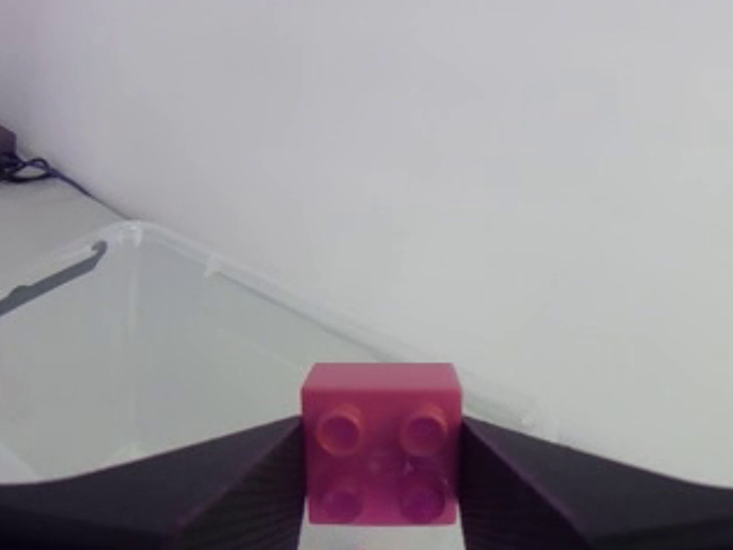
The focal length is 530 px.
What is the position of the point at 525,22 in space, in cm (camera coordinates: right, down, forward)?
(13.6, -22.0, 41.0)

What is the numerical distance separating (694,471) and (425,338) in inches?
12.84

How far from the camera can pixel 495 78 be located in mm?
440

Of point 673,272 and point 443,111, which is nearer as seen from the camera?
point 673,272

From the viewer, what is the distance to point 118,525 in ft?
0.138

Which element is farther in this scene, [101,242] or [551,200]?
[551,200]

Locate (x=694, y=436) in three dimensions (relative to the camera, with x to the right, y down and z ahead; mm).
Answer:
(326, 160, 442)

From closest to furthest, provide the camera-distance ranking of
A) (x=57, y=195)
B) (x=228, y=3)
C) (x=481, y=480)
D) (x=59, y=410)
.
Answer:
(x=481, y=480)
(x=59, y=410)
(x=228, y=3)
(x=57, y=195)

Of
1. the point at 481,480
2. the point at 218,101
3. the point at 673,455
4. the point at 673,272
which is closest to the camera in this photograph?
the point at 481,480

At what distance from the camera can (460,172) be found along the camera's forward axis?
0.483m

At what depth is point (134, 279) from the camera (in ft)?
1.057

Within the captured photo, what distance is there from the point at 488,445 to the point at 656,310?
0.430 metres

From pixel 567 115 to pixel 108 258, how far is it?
1.224 feet

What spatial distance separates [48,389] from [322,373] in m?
0.264

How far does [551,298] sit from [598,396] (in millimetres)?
113

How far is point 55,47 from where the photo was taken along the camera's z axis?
0.703 meters

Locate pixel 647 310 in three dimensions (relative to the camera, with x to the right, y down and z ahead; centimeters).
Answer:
(25.4, 3.1, 43.6)

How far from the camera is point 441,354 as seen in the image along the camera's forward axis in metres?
0.550

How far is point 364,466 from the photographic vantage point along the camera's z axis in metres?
0.097

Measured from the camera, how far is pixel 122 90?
25.79 inches

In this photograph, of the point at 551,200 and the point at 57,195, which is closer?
the point at 551,200

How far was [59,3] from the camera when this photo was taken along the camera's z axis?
26.50 inches

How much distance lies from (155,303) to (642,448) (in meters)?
0.470
